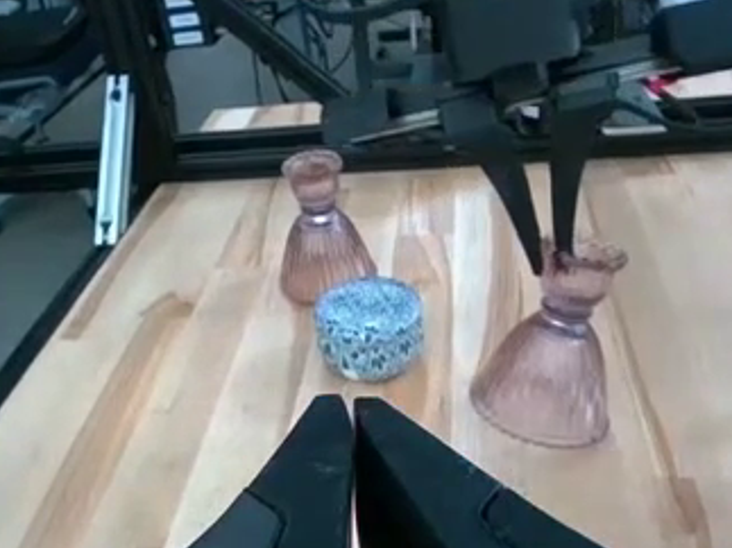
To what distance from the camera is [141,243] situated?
1.945ft

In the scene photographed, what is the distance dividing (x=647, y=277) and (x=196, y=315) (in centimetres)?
29.7

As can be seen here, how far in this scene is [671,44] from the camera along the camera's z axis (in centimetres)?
31.6

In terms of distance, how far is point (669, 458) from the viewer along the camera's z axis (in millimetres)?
364

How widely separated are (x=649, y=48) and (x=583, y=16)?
35 millimetres

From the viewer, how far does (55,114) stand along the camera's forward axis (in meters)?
2.452

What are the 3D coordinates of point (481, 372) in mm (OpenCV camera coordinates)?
(63, 55, 418)

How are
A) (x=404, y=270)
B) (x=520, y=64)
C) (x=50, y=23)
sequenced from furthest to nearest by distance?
1. (x=50, y=23)
2. (x=404, y=270)
3. (x=520, y=64)

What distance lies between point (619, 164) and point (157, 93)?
0.397m

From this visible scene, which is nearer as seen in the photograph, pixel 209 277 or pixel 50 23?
pixel 209 277

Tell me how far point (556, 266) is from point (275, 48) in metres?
0.356

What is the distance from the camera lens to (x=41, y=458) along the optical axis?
393mm

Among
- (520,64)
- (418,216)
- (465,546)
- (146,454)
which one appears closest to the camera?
(465,546)

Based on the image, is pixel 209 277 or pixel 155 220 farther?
pixel 155 220

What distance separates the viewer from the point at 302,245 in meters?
0.498

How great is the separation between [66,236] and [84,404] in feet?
7.423

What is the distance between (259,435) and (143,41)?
1.269 feet

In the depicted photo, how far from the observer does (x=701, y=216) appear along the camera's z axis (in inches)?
21.55

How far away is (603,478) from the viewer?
356 mm

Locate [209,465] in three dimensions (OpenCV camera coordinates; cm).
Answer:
(-8.3, 10.2, 38.1)

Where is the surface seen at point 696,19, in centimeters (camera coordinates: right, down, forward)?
(13.0, -10.0, 30.9)

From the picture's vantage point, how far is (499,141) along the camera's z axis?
335 millimetres
